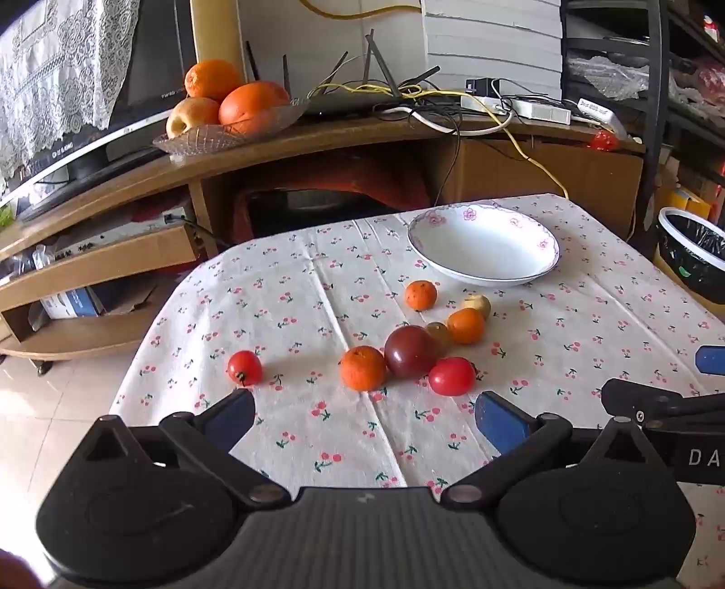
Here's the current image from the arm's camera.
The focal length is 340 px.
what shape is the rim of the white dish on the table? round
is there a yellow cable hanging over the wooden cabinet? yes, there is
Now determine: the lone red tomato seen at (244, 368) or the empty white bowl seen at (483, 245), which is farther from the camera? empty white bowl
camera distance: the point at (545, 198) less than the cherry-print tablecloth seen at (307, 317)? no
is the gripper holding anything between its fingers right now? no, nothing held
